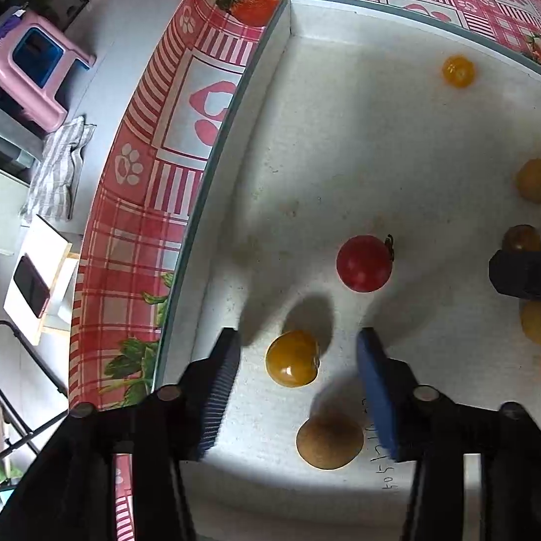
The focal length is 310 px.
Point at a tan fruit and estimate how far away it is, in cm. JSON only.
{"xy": [329, 443], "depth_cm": 10.1}
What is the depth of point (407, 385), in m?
0.079
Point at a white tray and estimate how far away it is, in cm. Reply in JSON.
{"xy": [344, 127], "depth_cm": 14.8}
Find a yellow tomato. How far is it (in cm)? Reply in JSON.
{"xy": [293, 359], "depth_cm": 11.1}
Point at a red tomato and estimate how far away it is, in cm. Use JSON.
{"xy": [363, 264], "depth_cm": 11.5}
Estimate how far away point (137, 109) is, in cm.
11.0
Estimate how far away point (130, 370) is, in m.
0.119
